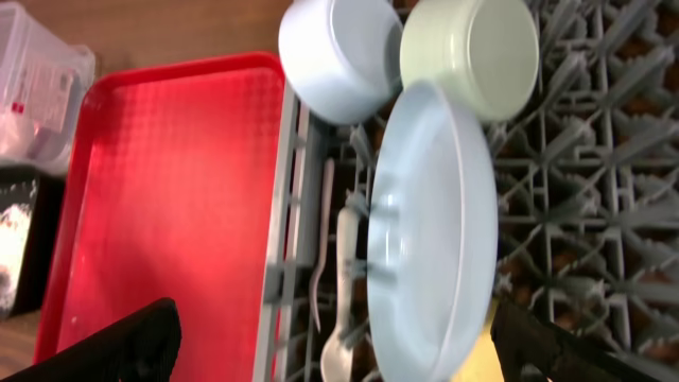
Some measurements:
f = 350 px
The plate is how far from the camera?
Maybe 0.237 m.

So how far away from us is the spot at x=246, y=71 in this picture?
0.420 m.

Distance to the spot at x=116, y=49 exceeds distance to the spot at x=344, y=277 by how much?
Close to 0.166 m.

